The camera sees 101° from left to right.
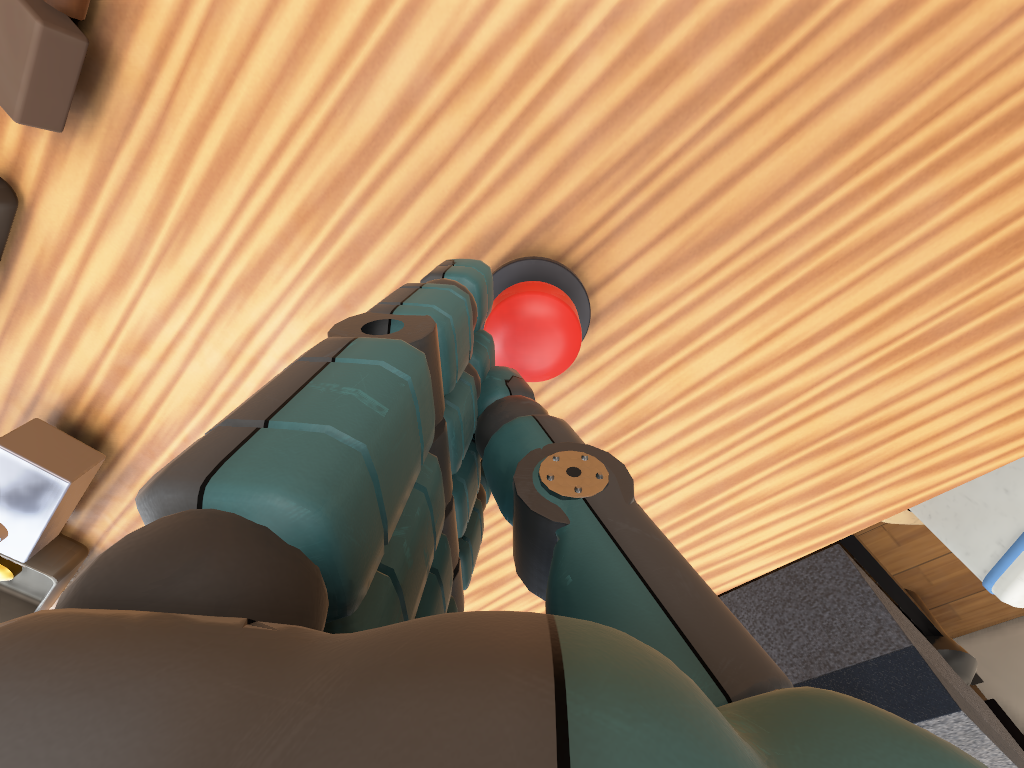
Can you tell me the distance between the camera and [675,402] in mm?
288

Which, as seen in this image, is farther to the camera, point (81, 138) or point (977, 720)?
point (977, 720)

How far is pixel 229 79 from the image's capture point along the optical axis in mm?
208

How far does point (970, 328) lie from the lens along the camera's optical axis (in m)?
0.252

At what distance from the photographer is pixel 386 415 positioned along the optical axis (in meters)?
0.070

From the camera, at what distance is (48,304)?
27.5cm

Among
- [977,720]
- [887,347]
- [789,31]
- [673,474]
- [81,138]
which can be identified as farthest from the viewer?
[977,720]

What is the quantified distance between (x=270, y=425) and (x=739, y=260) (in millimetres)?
253

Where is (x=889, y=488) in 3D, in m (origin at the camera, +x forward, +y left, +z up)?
(0.317, -0.283, -0.078)

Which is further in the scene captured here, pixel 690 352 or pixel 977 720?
pixel 977 720

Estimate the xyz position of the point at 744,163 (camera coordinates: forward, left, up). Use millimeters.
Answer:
(215, -118, 112)

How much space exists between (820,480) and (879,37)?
0.269 m

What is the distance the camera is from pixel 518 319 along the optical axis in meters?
0.210

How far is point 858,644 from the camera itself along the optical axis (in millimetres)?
964

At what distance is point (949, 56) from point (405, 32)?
246 millimetres

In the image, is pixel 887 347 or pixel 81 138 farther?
pixel 887 347

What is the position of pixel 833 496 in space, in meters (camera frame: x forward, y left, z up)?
(0.324, -0.246, -0.086)

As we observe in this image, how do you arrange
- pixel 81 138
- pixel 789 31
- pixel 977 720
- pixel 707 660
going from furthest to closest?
pixel 977 720 → pixel 81 138 → pixel 789 31 → pixel 707 660

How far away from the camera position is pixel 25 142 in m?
0.227

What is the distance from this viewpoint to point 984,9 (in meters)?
0.181

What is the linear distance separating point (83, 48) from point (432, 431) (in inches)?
10.06

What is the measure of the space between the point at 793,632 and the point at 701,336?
1198mm

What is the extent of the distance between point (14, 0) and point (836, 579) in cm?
151.7
